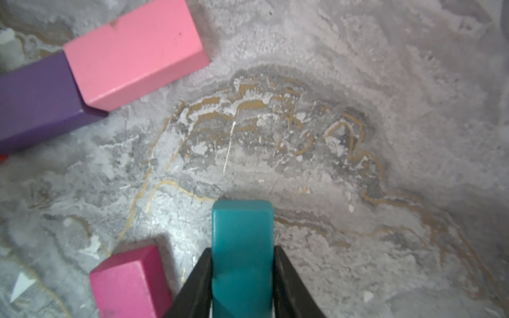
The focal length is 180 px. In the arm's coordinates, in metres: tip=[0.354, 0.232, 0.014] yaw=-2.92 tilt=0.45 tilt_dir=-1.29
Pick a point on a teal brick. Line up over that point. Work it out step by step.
Teal brick: at (242, 233)
Going straight down, the gripper lands at: (245, 258)
Error right in the image ≈ -0.001 m
Error up in the image ≈ 0.018 m
Image right, in the arm's axes = (cos(yaw), sin(yaw)) = (cos(-2.92), sin(-2.92)) = (-0.976, -0.220)
Image up, in the arm's axes = (-sin(yaw), cos(yaw)) = (0.220, -0.976)
Move = error right × image right + error up × image up = -0.001 × (-0.976, -0.220) + 0.018 × (0.220, -0.976) = (0.005, -0.017) m
Target = tip + move = (0.354, 0.232) + (0.005, -0.017) = (0.359, 0.215) m
Distance to move = √(0.005² + (-0.017)²) = 0.018 m
Lined up already (within 0.02 m)? 0.018 < 0.02, so yes
